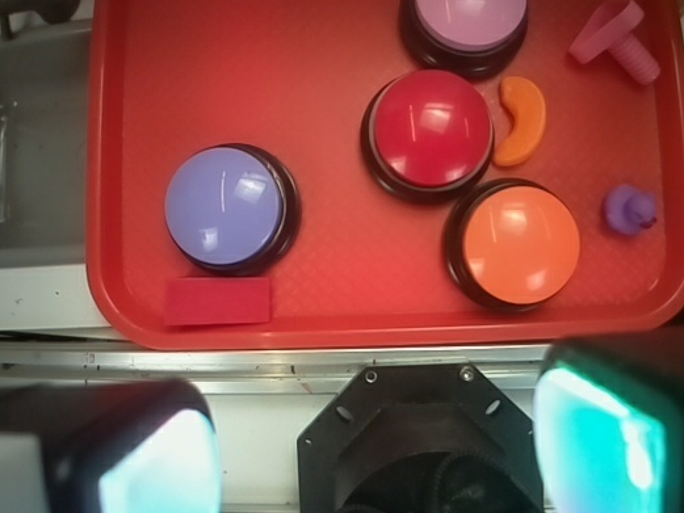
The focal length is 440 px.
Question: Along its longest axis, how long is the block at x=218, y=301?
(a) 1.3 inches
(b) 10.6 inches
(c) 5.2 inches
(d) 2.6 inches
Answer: (d) 2.6 inches

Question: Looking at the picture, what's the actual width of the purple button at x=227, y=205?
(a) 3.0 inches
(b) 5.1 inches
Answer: (a) 3.0 inches

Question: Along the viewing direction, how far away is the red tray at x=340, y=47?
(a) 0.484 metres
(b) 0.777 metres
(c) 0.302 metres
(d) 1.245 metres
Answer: (c) 0.302 metres

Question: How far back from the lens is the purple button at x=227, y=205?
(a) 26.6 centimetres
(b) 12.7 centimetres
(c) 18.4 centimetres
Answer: (a) 26.6 centimetres

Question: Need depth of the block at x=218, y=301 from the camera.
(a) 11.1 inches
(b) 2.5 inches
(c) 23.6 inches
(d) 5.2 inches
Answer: (a) 11.1 inches

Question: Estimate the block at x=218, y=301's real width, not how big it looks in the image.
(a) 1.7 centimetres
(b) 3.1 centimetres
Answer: (b) 3.1 centimetres

